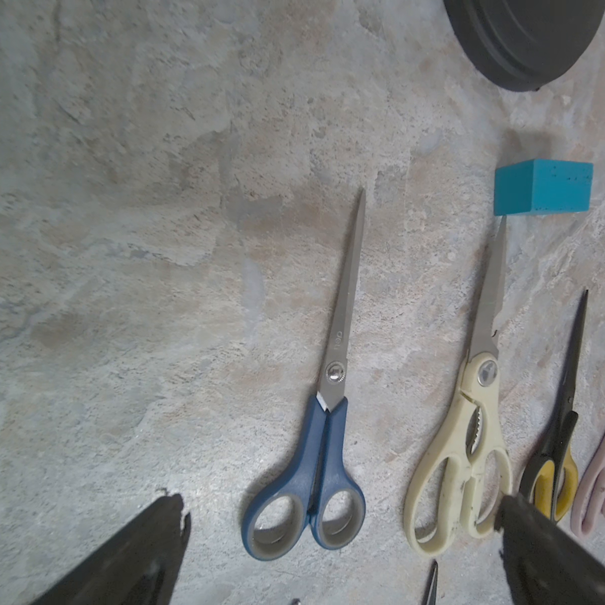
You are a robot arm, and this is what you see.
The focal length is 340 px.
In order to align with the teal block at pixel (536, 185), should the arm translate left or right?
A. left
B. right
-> B
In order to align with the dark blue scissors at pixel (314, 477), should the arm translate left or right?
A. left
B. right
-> A
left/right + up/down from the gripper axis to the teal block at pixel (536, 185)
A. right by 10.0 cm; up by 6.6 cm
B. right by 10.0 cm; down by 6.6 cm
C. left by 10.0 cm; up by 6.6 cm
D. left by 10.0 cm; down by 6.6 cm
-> A
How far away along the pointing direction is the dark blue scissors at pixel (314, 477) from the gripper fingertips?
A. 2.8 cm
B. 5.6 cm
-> B
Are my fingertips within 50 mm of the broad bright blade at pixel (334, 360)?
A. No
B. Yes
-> A
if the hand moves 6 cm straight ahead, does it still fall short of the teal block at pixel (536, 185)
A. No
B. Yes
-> B
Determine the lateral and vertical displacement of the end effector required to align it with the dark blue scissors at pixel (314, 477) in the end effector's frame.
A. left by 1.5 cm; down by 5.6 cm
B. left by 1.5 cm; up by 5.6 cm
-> A
